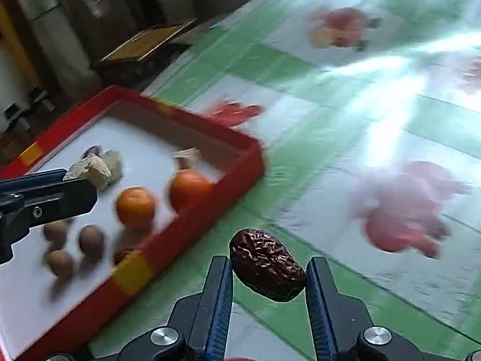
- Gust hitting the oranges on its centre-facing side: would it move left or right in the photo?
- left
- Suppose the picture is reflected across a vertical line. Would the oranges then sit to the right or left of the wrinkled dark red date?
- right
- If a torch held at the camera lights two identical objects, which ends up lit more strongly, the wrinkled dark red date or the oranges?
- the wrinkled dark red date
